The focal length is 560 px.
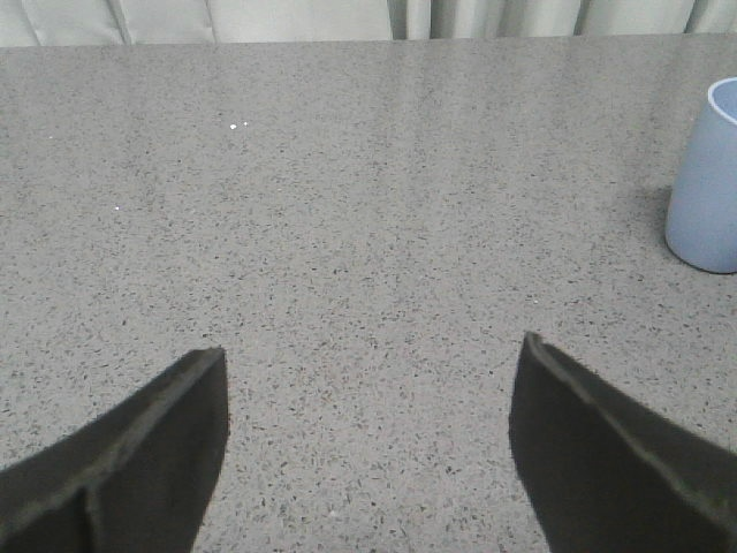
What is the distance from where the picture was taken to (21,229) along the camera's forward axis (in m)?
0.39

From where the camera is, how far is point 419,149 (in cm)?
47.9

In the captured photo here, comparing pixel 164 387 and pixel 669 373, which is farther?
pixel 669 373

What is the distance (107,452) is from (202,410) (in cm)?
2.6

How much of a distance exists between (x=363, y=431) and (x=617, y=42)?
1.896 feet

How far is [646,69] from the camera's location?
1.981 ft

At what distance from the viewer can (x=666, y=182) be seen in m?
0.45

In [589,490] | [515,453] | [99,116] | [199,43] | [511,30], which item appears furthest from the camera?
[511,30]

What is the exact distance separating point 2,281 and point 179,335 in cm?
12.6

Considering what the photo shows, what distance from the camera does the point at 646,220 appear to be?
0.41 m

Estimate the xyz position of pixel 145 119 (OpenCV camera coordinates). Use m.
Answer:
(-0.198, -0.116, 0.504)

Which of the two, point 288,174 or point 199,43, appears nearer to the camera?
point 288,174

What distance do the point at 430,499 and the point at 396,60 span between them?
0.47 metres

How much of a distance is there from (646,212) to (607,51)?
0.30 m

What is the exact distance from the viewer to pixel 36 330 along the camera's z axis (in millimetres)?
326

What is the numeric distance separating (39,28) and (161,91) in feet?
0.59

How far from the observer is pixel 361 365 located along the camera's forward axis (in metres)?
0.31

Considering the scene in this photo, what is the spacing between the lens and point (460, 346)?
324mm

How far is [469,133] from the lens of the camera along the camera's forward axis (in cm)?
50.0

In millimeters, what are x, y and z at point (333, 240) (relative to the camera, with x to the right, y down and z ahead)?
(-25, -7, 390)

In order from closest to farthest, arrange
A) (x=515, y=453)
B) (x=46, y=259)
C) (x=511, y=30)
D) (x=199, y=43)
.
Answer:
(x=515, y=453) < (x=46, y=259) < (x=199, y=43) < (x=511, y=30)

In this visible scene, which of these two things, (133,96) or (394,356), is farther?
(133,96)

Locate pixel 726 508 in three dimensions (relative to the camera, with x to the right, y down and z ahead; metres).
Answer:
(0.039, 0.028, 0.062)
